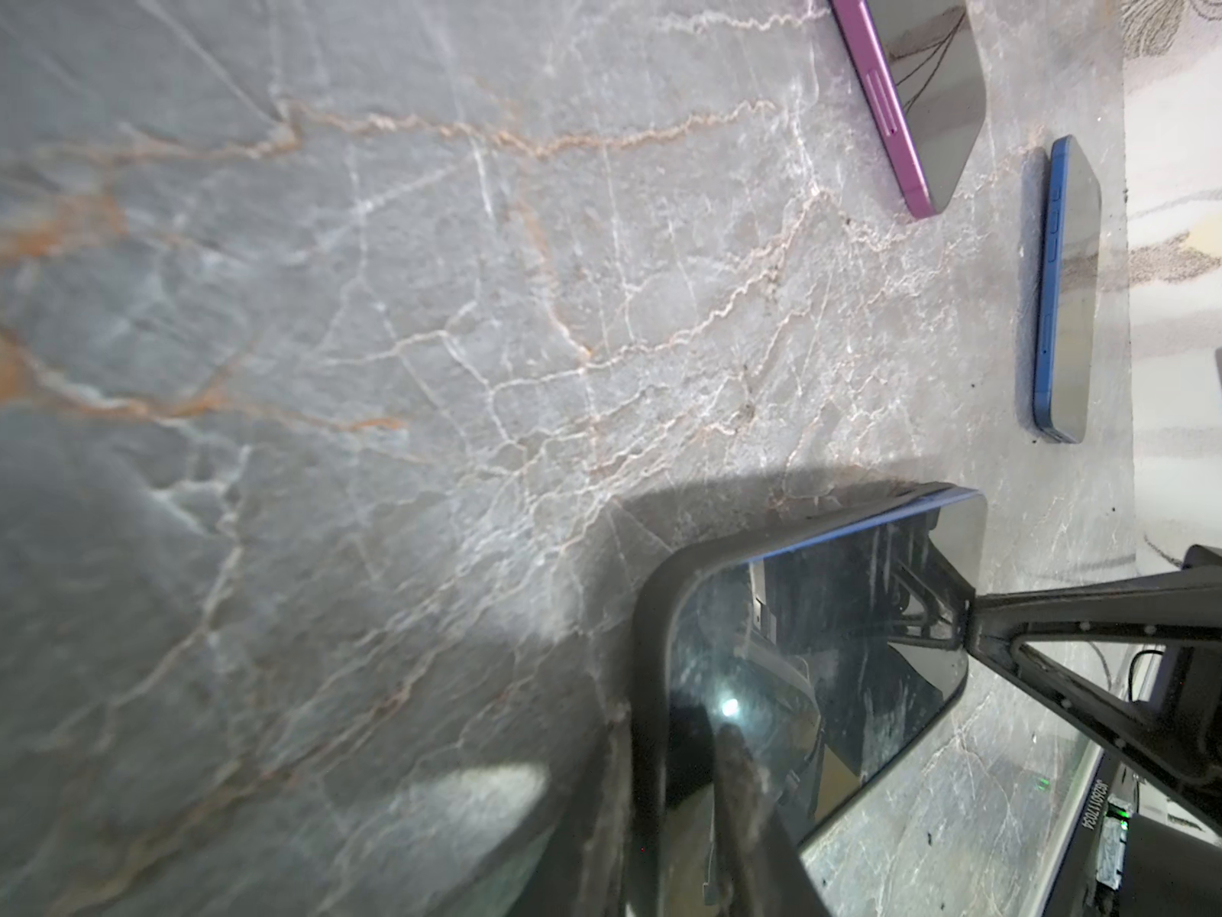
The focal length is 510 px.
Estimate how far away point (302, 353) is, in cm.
6.6
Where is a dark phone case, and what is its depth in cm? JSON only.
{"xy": [696, 562], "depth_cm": 9.7}
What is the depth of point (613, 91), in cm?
9.7
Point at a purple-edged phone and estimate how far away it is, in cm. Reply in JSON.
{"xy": [910, 40], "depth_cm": 15.6}
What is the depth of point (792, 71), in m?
0.132
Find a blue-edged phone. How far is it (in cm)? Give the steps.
Location: (1073, 202)
Edges: (1058, 439), (1079, 144)
Span in the image = sqrt((1079 - 1058)^2 + (439 - 144)^2) = 296 px
True span ≈ 15.1 cm
Depth = focal length * true span / span in the image = 510 * 15.1 / 296 = 26.0 cm
